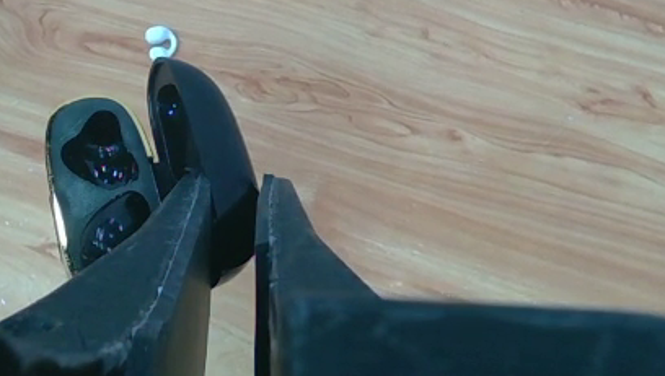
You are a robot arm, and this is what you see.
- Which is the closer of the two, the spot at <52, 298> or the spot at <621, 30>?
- the spot at <52, 298>
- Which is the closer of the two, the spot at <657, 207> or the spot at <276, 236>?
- the spot at <276, 236>
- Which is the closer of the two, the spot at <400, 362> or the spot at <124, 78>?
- the spot at <400, 362>
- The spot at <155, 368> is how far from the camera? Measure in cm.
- around 8.1 centimeters
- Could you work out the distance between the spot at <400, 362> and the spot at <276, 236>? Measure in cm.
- around 7.2 centimeters
